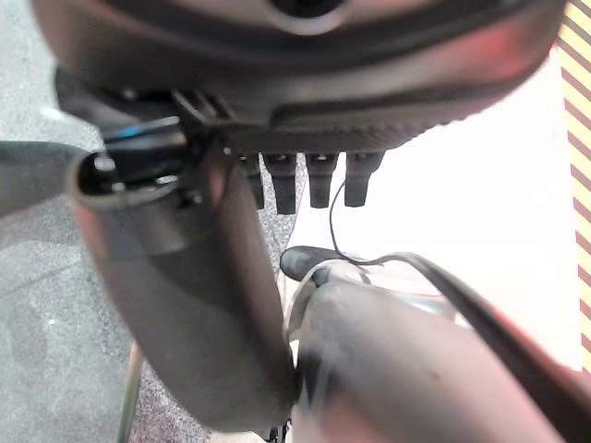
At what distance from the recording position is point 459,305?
85mm

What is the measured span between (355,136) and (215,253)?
0.137 feet

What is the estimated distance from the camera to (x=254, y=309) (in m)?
0.075

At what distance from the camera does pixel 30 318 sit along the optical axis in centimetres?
53.6

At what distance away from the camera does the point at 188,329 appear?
6.7cm

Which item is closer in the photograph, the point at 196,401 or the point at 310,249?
the point at 196,401

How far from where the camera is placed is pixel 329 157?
0.382 ft

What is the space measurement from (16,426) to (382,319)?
778 mm

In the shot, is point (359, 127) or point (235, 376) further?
point (235, 376)

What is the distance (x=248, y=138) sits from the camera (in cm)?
6.2

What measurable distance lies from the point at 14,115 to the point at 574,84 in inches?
41.20

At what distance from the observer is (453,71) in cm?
4.5

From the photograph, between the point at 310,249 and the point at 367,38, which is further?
the point at 310,249

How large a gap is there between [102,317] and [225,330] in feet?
1.939

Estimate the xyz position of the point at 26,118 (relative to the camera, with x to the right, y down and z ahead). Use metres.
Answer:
(-0.514, -0.219, 0.531)

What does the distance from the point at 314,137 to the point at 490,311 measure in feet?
0.237

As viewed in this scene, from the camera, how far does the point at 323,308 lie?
122 mm

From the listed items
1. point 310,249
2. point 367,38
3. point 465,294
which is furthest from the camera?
point 310,249

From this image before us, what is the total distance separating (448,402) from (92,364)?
652mm

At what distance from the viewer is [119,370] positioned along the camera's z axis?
0.526m

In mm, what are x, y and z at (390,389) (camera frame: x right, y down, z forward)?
(29, 48, 84)

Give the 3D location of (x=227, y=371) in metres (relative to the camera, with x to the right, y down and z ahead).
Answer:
(-0.019, 0.041, 0.081)

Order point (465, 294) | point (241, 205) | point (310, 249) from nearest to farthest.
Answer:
point (241, 205) → point (465, 294) → point (310, 249)
